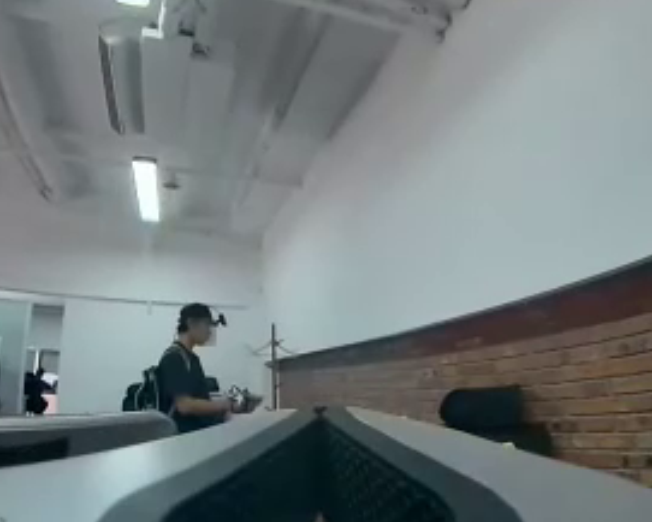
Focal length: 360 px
A string stretched from the spot at column 326, row 400 to the spot at column 249, row 273 would measure 7 ft.
In camera coordinates, the spot at column 492, row 374 has a depth of 5 ft.
The spot at column 429, row 162 has a depth from the camera of 6 ft.
The spot at column 326, row 400 sits 10 ft from the camera.
Of the spot at column 249, row 273 and the spot at column 309, row 345, the one sitting further away is the spot at column 249, row 273.
The camera is separated from the spot at column 559, row 395 by 4 ft.
The picture puts the spot at column 275, row 227 at a depth of 14 ft.
